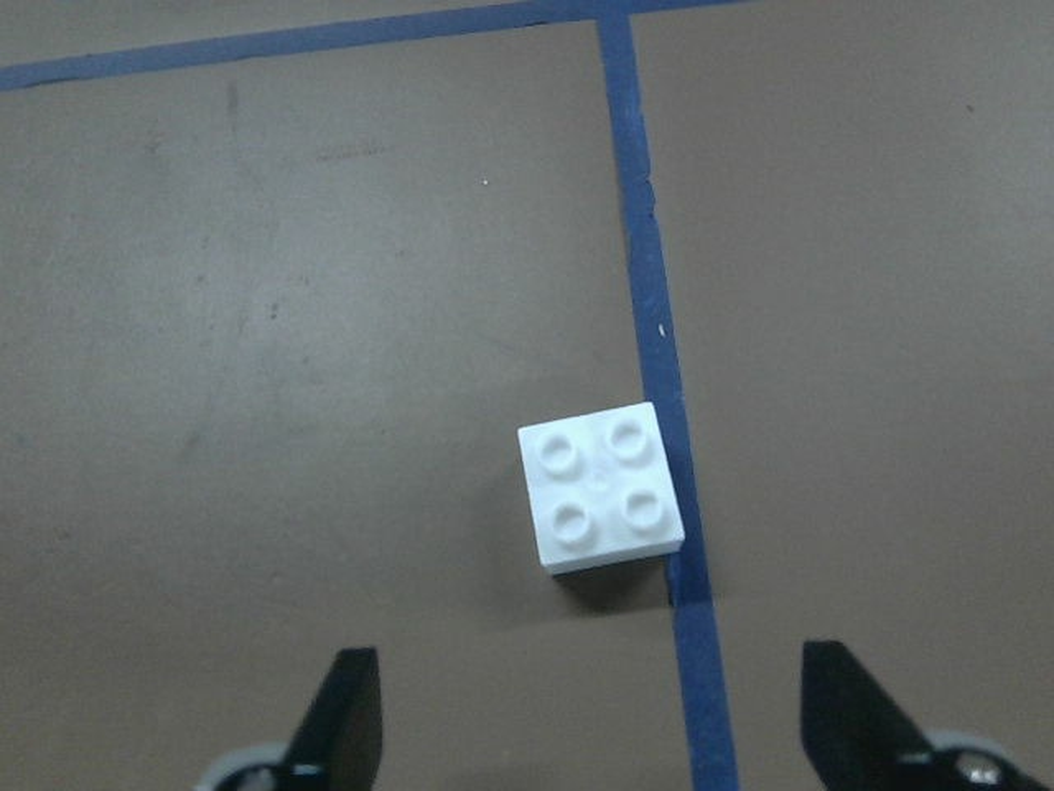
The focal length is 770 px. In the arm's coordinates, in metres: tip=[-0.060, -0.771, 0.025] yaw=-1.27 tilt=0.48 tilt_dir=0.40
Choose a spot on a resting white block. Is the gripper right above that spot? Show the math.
Resting white block: at (595, 468)
Spot straight below the gripper: (586, 673)
Error right in the image: about 0.004 m
Error up in the image: about 0.042 m
Image right, in the arm's axes = (cos(yaw), sin(yaw)) = (cos(-1.27), sin(-1.27)) = (0.296, -0.955)
Image up, in the arm's axes = (-sin(yaw), cos(yaw)) = (0.955, 0.296)
Move = error right * image right + error up * image up = 0.004 * (0.296, -0.955) + 0.042 * (0.955, 0.296) = (0.041, 0.009) m
New position = tip + move = (-0.060, -0.771) + (0.041, 0.009) = (-0.019, -0.762) m
Distance to move = sqrt(0.041^2 + 0.009^2) = 0.042 m
Lined up (within 0.02 m)? 0.042 >= 0.02, so no
